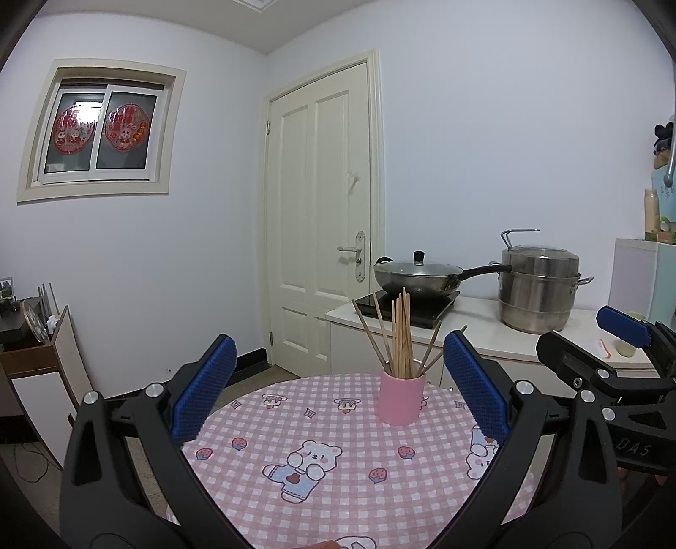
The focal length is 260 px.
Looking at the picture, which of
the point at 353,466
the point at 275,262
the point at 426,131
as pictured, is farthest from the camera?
the point at 275,262

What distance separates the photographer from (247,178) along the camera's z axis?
1.73 metres

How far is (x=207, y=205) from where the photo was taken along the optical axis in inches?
59.32

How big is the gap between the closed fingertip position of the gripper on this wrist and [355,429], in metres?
0.38

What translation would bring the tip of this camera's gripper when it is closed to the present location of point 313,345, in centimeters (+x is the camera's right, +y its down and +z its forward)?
(-17.1, 51.3, 148.0)

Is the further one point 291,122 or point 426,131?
point 291,122

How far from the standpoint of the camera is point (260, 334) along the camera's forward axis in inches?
75.45

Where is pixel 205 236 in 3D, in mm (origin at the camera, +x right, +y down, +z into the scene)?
(-867, -153, 1520)

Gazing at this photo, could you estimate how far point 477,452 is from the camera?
29.6cm

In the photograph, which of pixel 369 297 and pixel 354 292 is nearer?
pixel 369 297

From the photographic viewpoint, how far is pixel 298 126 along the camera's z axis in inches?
59.44

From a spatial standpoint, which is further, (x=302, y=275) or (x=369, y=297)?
(x=302, y=275)

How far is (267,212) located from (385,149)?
0.95 metres

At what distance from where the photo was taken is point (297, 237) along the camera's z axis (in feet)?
5.24

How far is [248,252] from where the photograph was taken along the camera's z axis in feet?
5.88

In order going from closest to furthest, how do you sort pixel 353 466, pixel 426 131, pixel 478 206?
pixel 353 466 → pixel 478 206 → pixel 426 131

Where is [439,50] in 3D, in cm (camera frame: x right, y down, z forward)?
(48.9, -103.7, 91.5)

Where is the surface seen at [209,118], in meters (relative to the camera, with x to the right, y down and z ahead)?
(-0.881, -0.952, 1.409)

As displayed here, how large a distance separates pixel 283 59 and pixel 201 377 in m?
2.21

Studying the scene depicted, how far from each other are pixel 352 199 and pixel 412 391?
1075 millimetres

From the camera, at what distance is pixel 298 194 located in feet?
5.12

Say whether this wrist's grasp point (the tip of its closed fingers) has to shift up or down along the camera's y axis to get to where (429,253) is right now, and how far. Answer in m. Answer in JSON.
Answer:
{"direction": "up", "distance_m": 0.064}

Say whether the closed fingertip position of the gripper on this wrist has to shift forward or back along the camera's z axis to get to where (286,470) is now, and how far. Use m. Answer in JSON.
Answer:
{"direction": "forward", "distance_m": 0.160}

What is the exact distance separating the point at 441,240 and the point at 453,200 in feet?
0.60

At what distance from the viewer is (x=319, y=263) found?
1.51m

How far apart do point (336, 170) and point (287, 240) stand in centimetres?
56.3

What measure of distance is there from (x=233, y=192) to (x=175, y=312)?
0.89 meters
